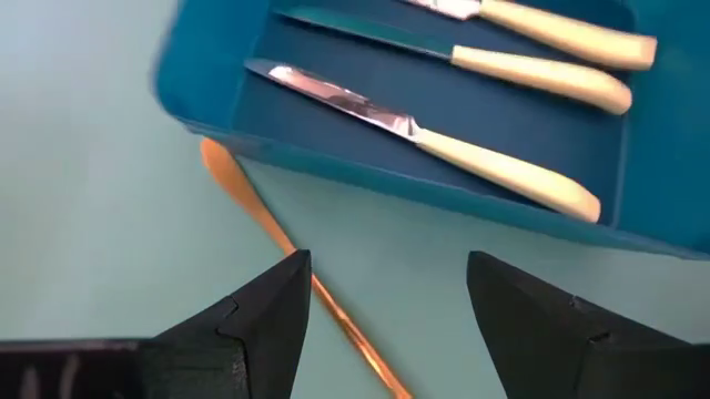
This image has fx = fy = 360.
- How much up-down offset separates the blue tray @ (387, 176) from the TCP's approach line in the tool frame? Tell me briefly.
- Move 1.6cm up.
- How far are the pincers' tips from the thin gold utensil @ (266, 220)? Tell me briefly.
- Looks like 10.3cm.
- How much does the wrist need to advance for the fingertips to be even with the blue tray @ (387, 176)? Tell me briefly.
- About 4.4cm along the axis.
